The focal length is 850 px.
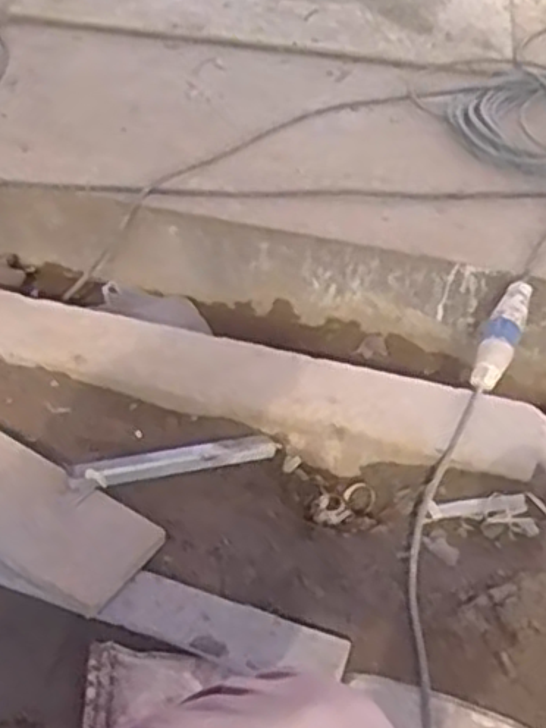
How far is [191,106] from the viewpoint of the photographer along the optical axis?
5.548 ft

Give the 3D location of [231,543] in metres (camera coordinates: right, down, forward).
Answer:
(-0.053, 0.219, 1.013)

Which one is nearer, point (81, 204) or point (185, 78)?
point (81, 204)

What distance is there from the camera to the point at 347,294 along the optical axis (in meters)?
1.505

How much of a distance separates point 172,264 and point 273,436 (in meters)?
0.530

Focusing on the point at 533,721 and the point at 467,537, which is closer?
the point at 533,721

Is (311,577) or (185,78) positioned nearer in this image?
(311,577)

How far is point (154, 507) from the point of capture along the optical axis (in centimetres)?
104.0

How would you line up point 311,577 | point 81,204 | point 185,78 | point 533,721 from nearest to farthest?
1. point 533,721
2. point 311,577
3. point 81,204
4. point 185,78

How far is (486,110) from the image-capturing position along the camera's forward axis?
1.694m

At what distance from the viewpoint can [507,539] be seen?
1056mm

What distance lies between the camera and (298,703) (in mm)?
382

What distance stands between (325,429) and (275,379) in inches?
4.64

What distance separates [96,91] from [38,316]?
0.685m

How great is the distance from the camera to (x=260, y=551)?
100.8 cm

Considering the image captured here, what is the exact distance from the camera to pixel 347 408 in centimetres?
111.3

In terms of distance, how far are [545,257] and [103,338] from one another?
0.729 m

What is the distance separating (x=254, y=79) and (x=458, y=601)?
1.189 meters

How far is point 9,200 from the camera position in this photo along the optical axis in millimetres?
1555

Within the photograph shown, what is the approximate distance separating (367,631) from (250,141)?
1021 mm

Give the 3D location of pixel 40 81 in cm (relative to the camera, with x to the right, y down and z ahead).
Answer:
(-48.8, -58.2, 176.2)

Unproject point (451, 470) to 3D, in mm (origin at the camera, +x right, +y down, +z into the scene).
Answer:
(220, 136, 1080)

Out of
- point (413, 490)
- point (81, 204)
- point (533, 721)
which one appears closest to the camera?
point (533, 721)
